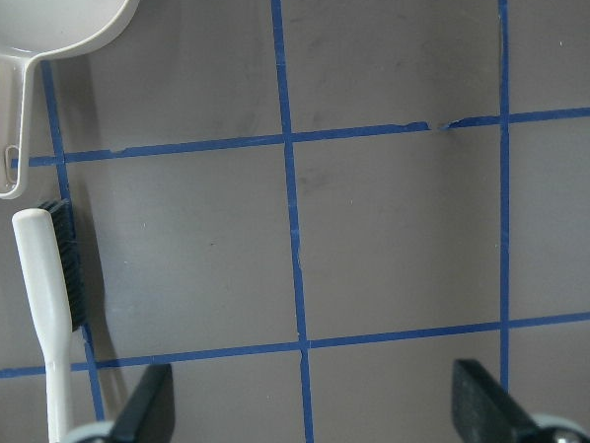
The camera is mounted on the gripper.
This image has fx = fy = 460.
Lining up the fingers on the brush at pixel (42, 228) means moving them 23.8 centimetres to the left and 1.1 centimetres up.
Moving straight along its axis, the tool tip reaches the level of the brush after 28.2 centimetres.
